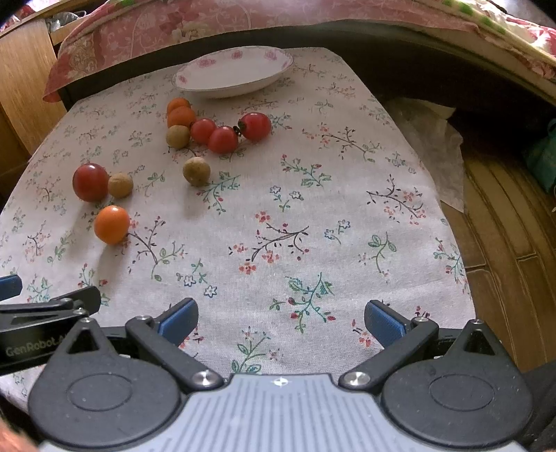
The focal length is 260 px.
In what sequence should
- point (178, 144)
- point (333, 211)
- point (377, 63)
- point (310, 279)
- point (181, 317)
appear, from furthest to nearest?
1. point (377, 63)
2. point (178, 144)
3. point (333, 211)
4. point (310, 279)
5. point (181, 317)

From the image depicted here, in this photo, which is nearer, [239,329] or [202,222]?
[239,329]

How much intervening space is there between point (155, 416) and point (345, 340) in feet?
0.449

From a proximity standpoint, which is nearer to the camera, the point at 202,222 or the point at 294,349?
the point at 294,349

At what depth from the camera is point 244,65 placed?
0.360m

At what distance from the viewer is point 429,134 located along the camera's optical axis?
0.638m

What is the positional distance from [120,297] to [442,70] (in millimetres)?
740

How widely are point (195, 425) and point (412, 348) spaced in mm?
62

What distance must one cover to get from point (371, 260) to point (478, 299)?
17.53 inches

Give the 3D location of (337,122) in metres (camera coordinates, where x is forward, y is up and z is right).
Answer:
(0.270, 0.137, 0.066)

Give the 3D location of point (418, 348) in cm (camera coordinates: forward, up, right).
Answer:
(6.7, -3.3, 4.2)

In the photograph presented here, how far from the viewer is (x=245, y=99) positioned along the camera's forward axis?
1.018 ft

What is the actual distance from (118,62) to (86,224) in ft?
1.346

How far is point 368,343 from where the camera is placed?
15.3cm

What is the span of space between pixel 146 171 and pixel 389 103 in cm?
67.9

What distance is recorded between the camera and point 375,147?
0.246 meters

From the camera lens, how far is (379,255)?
18.4 cm

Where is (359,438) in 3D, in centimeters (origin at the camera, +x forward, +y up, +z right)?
(3.7, -3.7, 1.5)

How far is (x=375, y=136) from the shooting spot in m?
0.255

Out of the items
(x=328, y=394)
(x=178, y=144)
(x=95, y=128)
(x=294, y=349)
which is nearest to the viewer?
(x=328, y=394)

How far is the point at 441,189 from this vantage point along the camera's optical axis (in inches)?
22.68

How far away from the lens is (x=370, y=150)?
24.4cm

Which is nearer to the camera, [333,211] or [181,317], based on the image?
[181,317]
